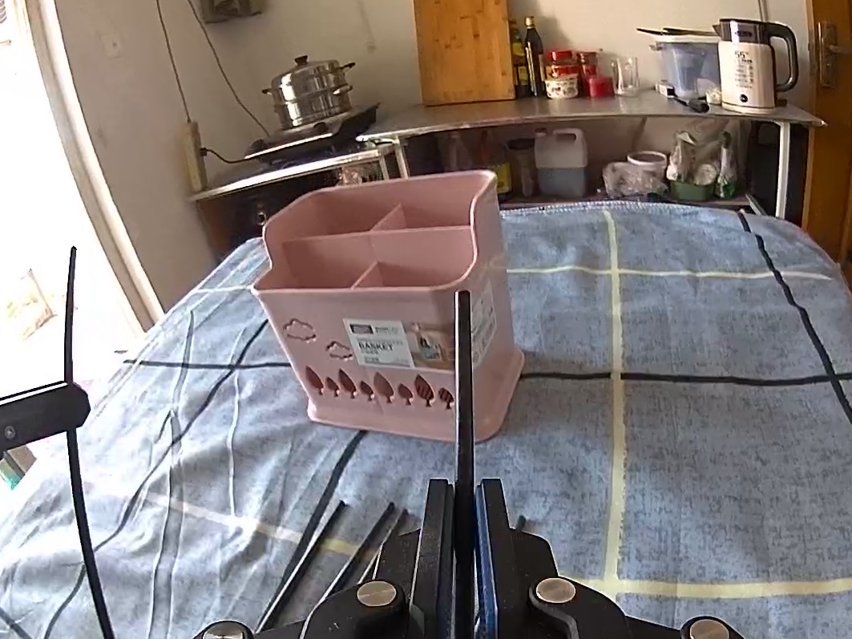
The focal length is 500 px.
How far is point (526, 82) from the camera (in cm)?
133.0
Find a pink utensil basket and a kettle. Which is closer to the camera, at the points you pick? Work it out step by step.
Pink utensil basket: at (370, 265), depth ≈ 29.8 cm
Kettle: at (749, 59), depth ≈ 81.1 cm
Compare the depths: 29.8 < 81.1
Closer: pink utensil basket
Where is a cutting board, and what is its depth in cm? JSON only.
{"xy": [463, 15], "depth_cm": 123.2}
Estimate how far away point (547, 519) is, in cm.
24.6
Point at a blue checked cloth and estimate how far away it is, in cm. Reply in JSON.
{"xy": [708, 439], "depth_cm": 26.1}
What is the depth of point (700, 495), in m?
0.23
